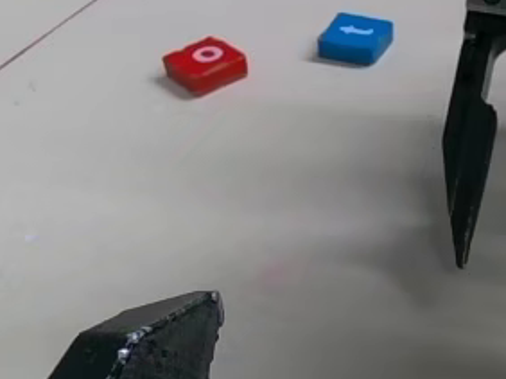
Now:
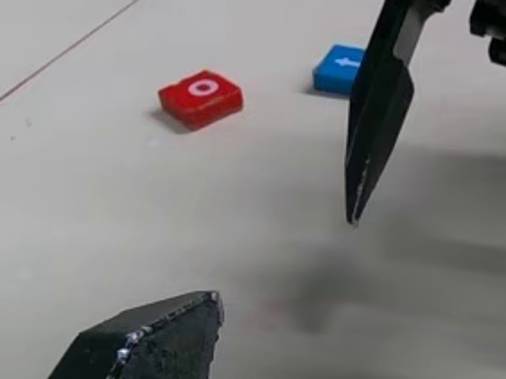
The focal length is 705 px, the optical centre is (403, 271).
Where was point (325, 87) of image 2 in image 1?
[330, 54]
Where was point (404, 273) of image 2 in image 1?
[408, 237]
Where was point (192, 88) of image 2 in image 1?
[197, 55]
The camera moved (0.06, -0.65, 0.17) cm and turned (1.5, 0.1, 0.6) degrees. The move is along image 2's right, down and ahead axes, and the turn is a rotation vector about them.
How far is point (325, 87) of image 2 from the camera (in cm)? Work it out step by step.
Match in image 1: (330, 54)
Lens distortion: small
With the camera's turn undone = (330, 54) rotated by (-1.5, -0.1, -0.6) degrees = (327, 75)
Parallax in y = 75 - 87 = -12 px
Pixels from centre = 75 - 271 = -196 px
Depth = (focal length × move down - pixels from centre × move ahead) / parallax = (705 × (-0.65) - (-196) × 0.17) / (-12) = (-458.25 - (-33.32)) / (-12) = -424.93 / (-12) = 35.4 cm
